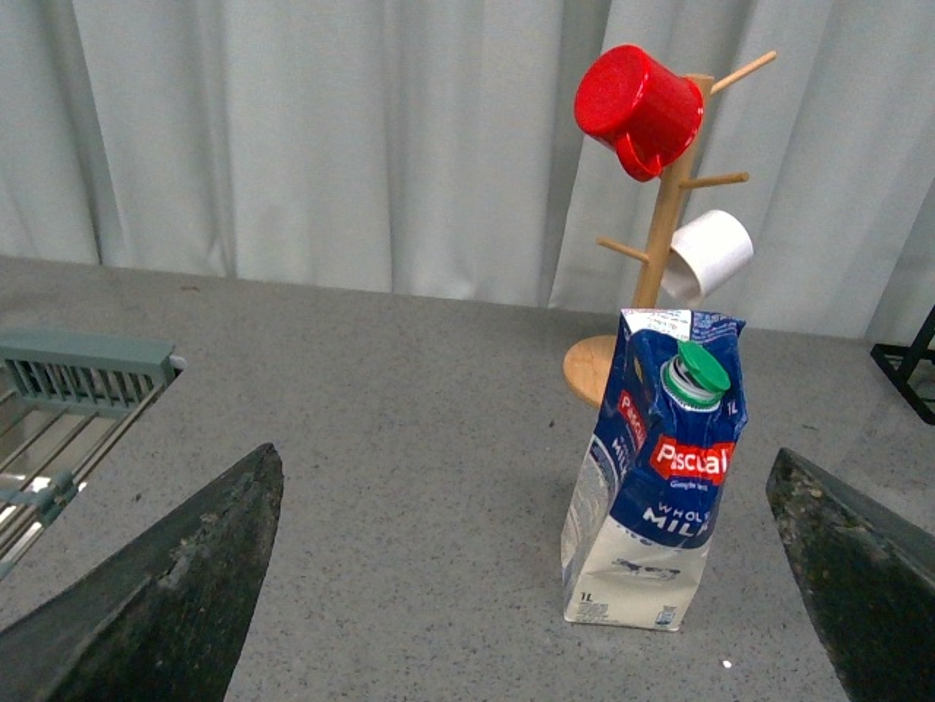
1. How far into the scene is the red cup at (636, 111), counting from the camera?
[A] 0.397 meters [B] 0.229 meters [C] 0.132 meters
[A]
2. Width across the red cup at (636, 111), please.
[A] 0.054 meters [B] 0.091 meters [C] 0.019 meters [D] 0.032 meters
[B]
